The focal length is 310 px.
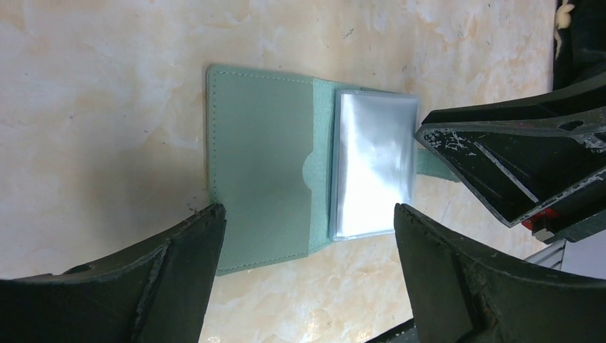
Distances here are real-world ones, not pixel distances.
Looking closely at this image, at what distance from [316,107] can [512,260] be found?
0.423 feet

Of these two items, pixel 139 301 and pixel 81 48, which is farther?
pixel 81 48

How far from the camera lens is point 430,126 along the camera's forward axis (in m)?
0.195

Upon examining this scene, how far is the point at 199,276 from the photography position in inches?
4.58

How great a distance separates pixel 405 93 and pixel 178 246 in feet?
0.617

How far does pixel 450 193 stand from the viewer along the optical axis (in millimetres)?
302

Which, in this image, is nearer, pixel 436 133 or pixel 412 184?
pixel 436 133

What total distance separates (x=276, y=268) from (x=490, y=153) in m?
0.143

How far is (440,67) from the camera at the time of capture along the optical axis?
0.854 ft

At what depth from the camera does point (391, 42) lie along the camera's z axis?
0.217m

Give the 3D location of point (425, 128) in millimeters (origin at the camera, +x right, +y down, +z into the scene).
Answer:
(75, -28, 197)

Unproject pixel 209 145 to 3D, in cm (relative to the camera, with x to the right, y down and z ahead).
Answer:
(-4.7, -1.3, 14.8)

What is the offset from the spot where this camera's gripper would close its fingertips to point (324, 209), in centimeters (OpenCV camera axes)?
(1.0, 0.5, 4.9)

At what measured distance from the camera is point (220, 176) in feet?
0.502

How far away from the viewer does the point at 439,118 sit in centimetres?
21.3

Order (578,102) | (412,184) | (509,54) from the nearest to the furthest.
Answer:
1. (578,102)
2. (412,184)
3. (509,54)

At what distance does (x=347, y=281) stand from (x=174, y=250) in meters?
0.159

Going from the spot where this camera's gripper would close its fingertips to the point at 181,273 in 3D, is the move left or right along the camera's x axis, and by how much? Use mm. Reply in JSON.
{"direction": "left", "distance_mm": 41}

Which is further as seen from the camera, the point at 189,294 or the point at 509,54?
the point at 509,54

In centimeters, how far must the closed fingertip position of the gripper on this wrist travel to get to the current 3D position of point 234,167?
4.4

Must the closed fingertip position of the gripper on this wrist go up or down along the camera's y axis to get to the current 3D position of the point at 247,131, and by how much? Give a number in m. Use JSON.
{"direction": "up", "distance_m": 0.040}

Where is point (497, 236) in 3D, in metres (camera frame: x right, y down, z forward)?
(0.248, 0.085, 0.400)

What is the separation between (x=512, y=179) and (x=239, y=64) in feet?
0.533

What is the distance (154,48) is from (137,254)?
8.7 centimetres

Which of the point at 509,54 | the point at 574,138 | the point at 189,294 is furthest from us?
the point at 509,54

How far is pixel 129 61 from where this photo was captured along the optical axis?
0.123 m

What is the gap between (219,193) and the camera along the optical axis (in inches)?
6.06
